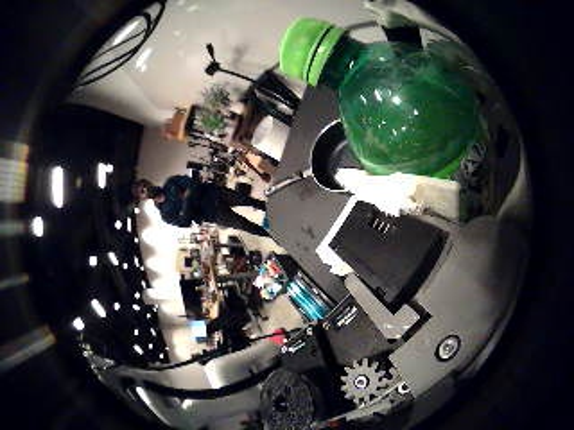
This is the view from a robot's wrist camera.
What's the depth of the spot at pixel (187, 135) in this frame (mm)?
roughly 1689 millimetres
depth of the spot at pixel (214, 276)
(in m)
roughly 1.633 metres
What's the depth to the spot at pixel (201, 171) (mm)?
roughly 4760 millimetres
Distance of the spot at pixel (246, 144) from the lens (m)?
roughly 1.179 metres
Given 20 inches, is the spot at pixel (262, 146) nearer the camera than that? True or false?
false
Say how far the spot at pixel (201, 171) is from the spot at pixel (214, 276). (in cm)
roughly 464.9 centimetres
